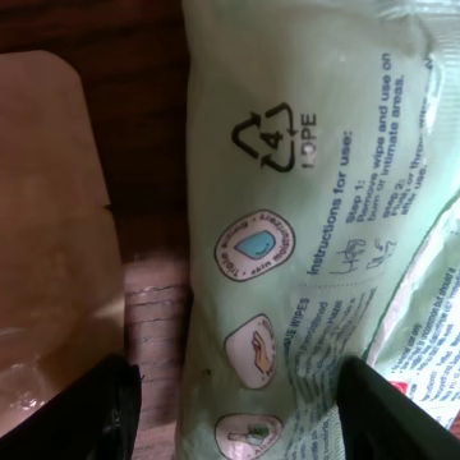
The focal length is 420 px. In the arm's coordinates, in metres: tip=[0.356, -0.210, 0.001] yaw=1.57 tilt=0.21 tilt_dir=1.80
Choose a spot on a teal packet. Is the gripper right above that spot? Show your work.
Teal packet: at (398, 119)
Spot straight below the gripper: (232, 377)
Error right in the picture ≈ 0.024 m
Error up in the picture ≈ 0.059 m
Picture right, in the arm's axes = (cos(yaw), sin(yaw)) = (cos(1.57), sin(1.57)) = (0.001, 1.000)
Picture up, in the arm's axes = (-sin(yaw), cos(yaw)) = (-1.000, 0.001)
Move = error right × picture right + error up × picture up = 0.024 × (0.001, 1.000) + 0.059 × (-1.000, 0.001) = (-0.059, 0.024) m
Goal = tip + move = (0.356, -0.210) + (-0.059, 0.024) = (0.297, -0.186) m
Distance to move = √((-0.059)² + 0.024²) = 0.064 m
Lined up (within 0.02 m)? 0.064 ≥ 0.02, so no
